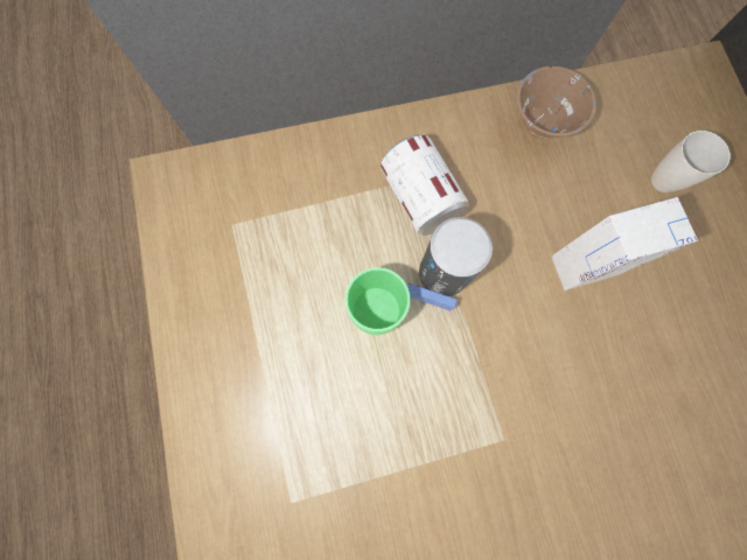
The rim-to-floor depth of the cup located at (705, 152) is 0.077 metres.
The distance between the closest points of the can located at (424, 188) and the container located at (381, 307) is 0.074 metres.
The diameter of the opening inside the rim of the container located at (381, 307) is 0.067 metres.
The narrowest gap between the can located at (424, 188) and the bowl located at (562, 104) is 0.119 metres.
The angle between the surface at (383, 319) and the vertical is 90 degrees.
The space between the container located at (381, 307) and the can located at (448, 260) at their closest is 0.033 metres.
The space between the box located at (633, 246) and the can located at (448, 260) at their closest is 0.113 metres.
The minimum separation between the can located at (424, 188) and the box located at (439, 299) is 0.066 metres.
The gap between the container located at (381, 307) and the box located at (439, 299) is 0.007 metres.
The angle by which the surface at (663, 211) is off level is 0 degrees.
